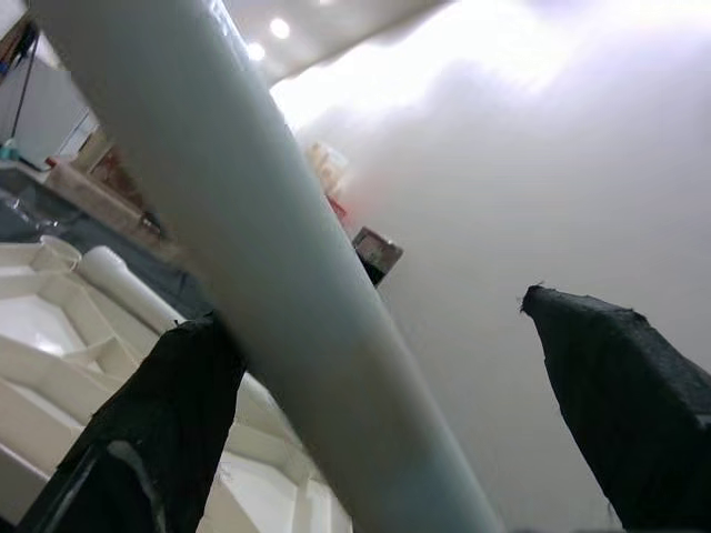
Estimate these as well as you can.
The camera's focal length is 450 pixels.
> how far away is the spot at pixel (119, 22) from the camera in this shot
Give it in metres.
It's 0.067 m away.
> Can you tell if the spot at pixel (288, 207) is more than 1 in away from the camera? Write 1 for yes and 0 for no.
1
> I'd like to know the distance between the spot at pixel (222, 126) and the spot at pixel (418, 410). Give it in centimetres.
Looks like 6.0 cm.
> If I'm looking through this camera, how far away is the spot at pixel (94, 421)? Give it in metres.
Somewhere near 0.063 m.
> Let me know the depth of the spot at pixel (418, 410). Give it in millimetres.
Looks like 84 mm.
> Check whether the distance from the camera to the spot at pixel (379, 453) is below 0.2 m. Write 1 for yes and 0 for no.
1
